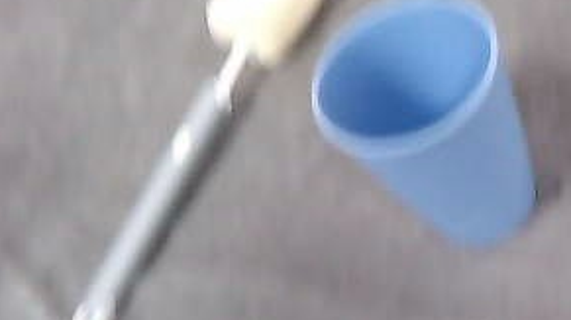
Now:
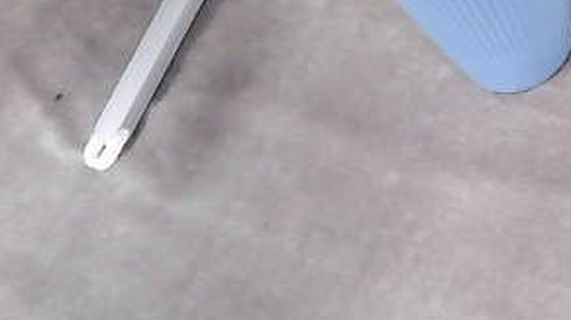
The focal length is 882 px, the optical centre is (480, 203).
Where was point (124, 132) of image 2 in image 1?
[111, 307]
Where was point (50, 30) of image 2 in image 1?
[42, 216]
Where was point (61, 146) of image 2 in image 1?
out of view
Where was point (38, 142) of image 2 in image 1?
out of view
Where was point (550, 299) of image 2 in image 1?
out of view
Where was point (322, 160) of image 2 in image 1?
out of view
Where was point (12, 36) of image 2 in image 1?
[5, 224]
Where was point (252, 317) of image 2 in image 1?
out of view
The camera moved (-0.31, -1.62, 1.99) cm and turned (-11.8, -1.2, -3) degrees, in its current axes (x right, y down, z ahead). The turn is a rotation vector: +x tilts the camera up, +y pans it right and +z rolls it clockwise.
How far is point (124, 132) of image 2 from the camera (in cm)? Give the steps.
Same point in image 1: (111, 307)
Lens distortion: small
Corrected for the turn = (111, 307) rotated by (11.8, 1.2, 3) degrees = (133, 106)
Disparity in y = 106 - 132 = -26 px
Pixels from centre = 106 - 203 = -97 px
Depth = (focal length * move down - pixels from centre * move ahead) / disparity = (882 * (-1.62) - (-97) * 1.99) / (-26) = (-1428.84 - (-193.03)) / (-26) = -1235.81 / (-26) = 47.5 cm
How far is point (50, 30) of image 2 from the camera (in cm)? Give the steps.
Same point in image 1: (42, 216)
Lens distortion: small
Corrected for the turn = (42, 216) rotated by (11.8, 1.2, 3) degrees = (61, 10)
Disparity in y = 10 - 30 = -20 px
Pixels from centre = 10 - 203 = -193 px
Depth = (focal length * move down - pixels from centre * move ahead) / disparity = (882 * (-1.62) - (-193) * 1.99) / (-20) = (-1428.84 - (-384.07)) / (-20) = -1044.77 / (-20) = 52.2 cm
